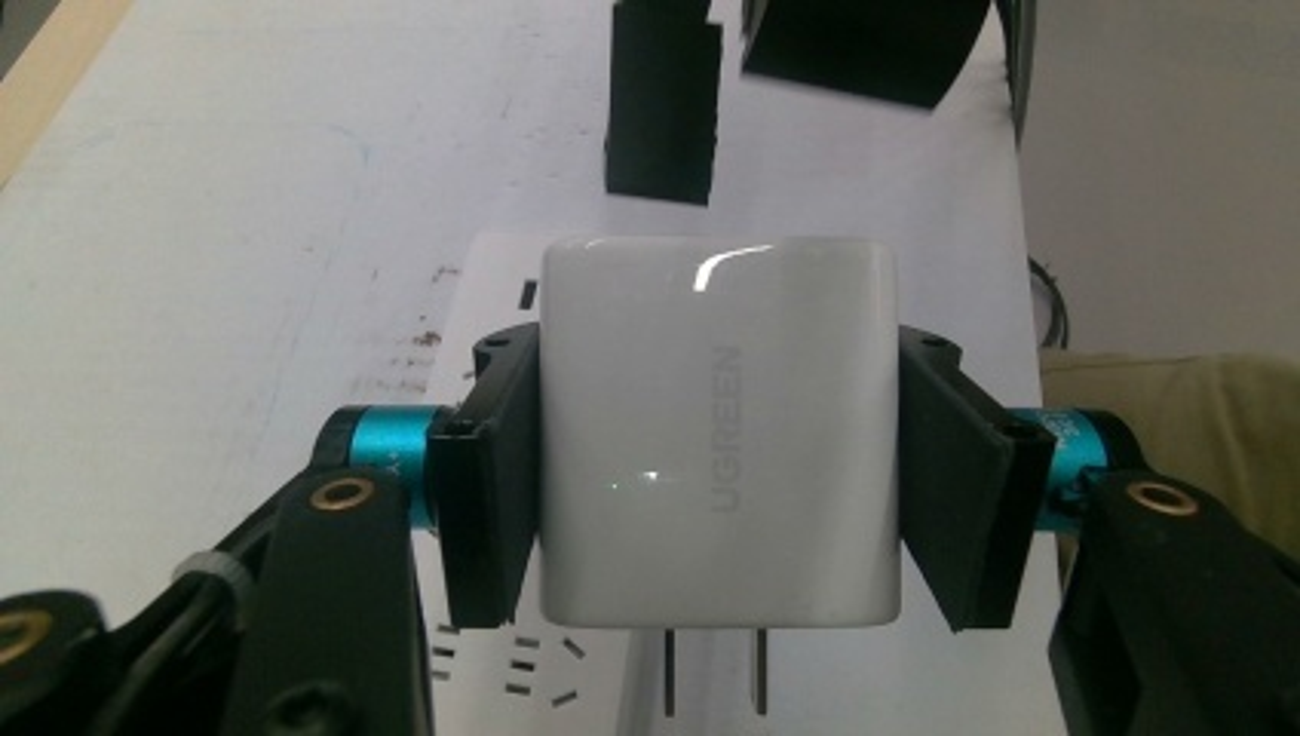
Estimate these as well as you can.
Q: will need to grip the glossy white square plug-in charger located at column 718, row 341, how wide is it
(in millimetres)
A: 40 mm.
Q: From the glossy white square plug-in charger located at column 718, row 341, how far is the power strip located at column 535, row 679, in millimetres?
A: 155 mm.
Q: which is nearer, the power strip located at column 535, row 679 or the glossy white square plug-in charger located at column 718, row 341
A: The glossy white square plug-in charger.
